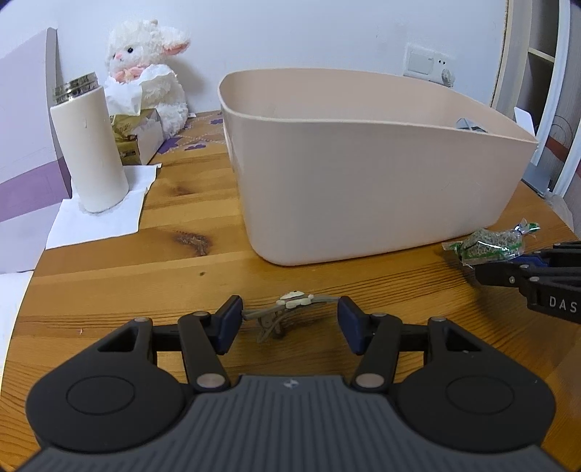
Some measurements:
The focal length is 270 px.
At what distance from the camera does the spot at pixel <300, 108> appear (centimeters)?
30.1
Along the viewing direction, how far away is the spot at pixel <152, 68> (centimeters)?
33.2
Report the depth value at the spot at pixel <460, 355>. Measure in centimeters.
6.1
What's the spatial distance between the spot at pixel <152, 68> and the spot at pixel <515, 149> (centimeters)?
48.5
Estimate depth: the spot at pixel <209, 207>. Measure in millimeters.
263
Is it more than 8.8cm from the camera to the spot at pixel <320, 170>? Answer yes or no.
yes
